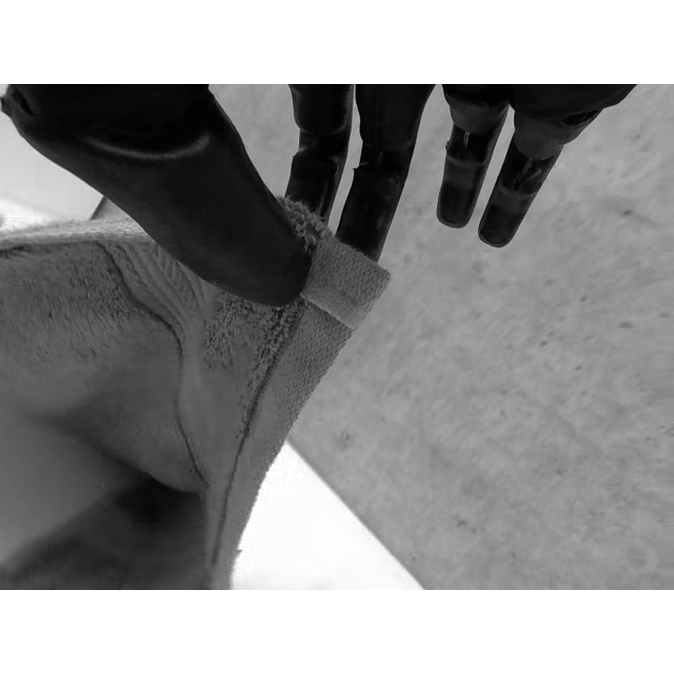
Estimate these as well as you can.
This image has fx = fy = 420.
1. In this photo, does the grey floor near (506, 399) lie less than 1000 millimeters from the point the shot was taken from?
yes
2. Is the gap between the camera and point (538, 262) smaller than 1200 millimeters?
yes
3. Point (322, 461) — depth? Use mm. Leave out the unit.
665
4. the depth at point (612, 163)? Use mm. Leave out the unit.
543
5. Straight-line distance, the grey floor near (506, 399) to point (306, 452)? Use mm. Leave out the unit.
318
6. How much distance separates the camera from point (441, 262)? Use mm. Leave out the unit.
623
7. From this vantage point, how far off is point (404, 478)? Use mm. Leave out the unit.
610
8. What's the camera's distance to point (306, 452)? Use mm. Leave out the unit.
678
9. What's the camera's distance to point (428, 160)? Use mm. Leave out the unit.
648
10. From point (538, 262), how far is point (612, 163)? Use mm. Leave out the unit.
156
